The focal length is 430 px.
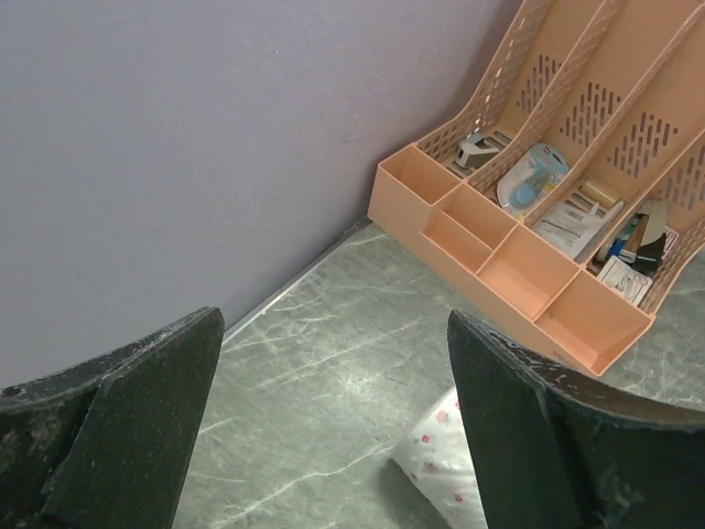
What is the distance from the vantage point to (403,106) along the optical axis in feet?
1.579

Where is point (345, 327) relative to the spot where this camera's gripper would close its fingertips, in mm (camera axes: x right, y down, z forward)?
(-8, 48, 326)

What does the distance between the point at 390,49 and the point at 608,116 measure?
0.374 metres

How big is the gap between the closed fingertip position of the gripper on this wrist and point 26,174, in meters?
0.189

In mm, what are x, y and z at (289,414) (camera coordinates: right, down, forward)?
(-60, 142, 415)

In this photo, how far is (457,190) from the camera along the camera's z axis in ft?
1.640

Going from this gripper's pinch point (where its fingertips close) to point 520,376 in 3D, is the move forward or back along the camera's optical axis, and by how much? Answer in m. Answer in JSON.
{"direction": "back", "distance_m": 0.052}

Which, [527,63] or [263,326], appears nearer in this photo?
[263,326]

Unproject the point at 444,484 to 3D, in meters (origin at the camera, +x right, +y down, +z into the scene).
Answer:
(0.072, 0.166, 0.328)

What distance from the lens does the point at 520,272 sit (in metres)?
0.508

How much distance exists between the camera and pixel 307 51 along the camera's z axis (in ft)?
1.023

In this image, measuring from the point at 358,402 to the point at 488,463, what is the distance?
32.7 centimetres

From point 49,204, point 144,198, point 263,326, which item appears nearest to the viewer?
point 49,204

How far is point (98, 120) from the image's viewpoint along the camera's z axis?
0.225m

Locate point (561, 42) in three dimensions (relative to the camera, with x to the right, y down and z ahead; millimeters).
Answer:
(284, -304, 577)

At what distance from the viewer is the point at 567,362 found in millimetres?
451

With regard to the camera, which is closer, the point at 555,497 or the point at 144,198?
the point at 555,497

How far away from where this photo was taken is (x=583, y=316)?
0.476 m

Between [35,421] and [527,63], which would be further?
[527,63]

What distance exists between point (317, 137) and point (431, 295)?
0.761 ft

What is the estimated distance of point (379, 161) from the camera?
1.707ft

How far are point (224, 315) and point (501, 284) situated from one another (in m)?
0.315

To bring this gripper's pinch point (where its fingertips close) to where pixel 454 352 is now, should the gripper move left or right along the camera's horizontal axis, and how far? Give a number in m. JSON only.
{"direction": "right", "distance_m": 0.034}

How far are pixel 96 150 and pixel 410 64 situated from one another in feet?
1.043

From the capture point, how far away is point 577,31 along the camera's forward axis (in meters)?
0.559

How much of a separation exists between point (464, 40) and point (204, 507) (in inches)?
21.66

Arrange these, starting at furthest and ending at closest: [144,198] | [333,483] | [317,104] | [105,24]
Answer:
[333,483]
[317,104]
[144,198]
[105,24]
